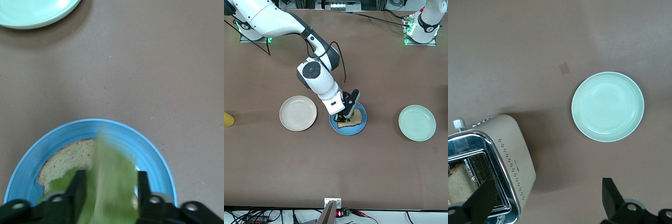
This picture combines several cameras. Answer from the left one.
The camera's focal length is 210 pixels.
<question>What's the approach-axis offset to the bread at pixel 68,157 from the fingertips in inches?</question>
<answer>Approximately 3.6 in.</answer>
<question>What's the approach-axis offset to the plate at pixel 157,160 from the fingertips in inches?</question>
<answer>Approximately 3.8 in.</answer>
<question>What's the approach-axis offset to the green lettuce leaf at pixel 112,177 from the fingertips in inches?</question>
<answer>Approximately 0.5 in.</answer>
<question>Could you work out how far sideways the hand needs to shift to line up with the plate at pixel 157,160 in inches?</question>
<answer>2.0 in to the right.</answer>
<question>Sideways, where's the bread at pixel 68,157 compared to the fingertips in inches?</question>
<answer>2.3 in to the left.</answer>
